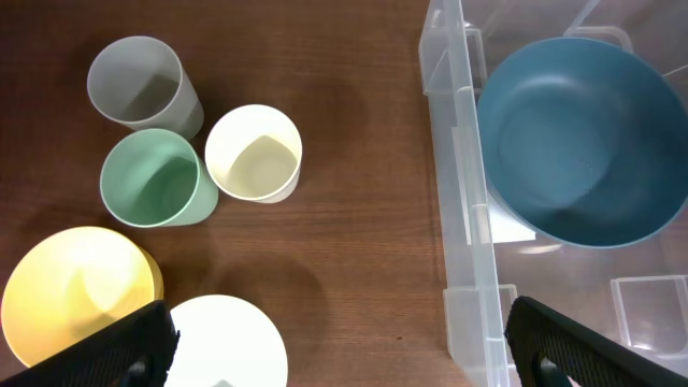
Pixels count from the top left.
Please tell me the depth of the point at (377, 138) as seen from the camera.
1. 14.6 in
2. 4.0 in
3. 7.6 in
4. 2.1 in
1.
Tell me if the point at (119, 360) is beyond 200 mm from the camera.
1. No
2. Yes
1.
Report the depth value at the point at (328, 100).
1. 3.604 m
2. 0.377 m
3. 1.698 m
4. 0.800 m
2.
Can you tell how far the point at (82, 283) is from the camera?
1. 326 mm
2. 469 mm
1.
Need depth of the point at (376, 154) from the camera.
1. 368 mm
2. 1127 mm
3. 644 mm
1.
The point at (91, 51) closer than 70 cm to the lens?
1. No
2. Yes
2.
